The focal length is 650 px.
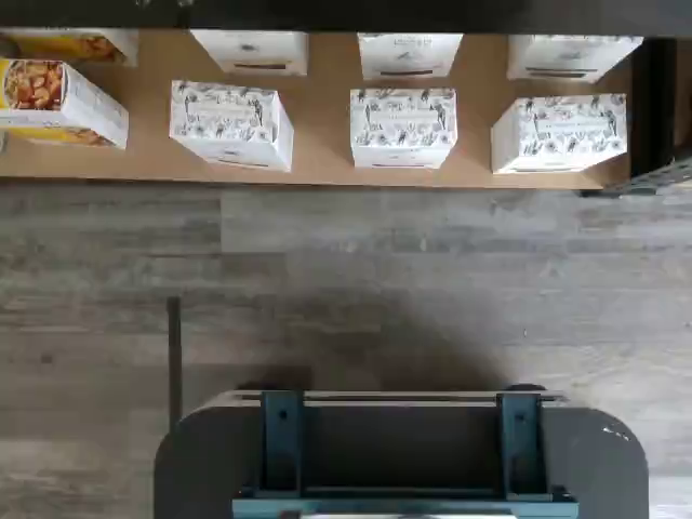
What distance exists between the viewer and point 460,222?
3.123ft

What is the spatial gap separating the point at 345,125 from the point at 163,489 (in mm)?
505

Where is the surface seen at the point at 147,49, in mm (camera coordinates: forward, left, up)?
(891, 282, 301)

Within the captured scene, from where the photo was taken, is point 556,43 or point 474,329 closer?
point 556,43

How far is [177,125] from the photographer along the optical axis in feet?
2.364

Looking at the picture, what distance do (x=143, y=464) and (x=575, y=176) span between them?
2.452ft

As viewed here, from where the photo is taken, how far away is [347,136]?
0.882 meters

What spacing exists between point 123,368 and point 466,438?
556 millimetres

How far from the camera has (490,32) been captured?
0.332 m

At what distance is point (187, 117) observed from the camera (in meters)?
0.721

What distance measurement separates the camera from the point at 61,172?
89.4cm

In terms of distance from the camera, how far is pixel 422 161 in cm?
81.0

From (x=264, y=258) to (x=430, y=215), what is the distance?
0.832ft

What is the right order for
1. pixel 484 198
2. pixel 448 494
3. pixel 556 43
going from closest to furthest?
pixel 448 494 → pixel 556 43 → pixel 484 198

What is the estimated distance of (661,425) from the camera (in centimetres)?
95.0

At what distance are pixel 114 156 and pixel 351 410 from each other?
49.6 cm

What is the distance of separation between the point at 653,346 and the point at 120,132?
0.801 m

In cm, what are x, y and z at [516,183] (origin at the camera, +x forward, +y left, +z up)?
(89.0, -22.0, 12.0)

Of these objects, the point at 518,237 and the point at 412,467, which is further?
the point at 518,237

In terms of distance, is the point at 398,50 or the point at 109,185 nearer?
the point at 398,50

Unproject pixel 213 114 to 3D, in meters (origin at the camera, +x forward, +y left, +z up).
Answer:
(0.720, 0.156, 0.173)

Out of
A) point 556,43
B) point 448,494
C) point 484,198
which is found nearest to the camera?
point 448,494

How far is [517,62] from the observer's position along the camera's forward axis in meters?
0.837
